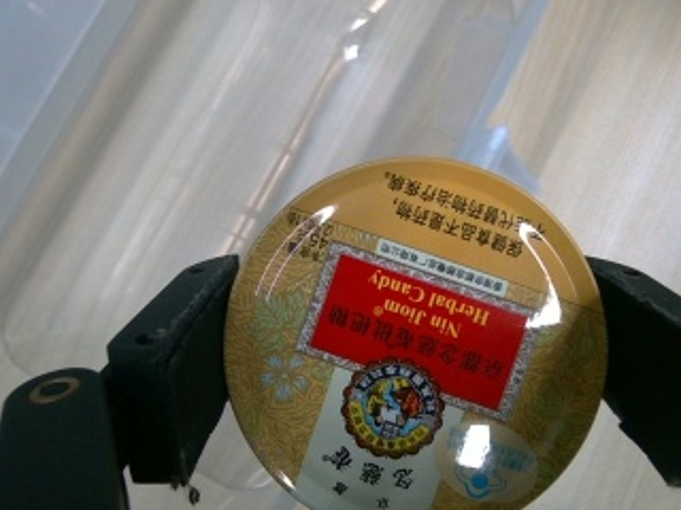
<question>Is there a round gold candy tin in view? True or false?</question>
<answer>True.</answer>
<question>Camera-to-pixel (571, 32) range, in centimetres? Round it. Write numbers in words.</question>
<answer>Twenty-four centimetres.</answer>
